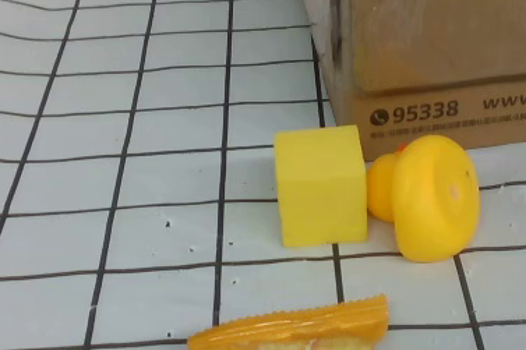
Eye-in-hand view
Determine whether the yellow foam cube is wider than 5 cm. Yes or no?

No

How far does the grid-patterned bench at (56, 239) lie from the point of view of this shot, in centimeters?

36.1

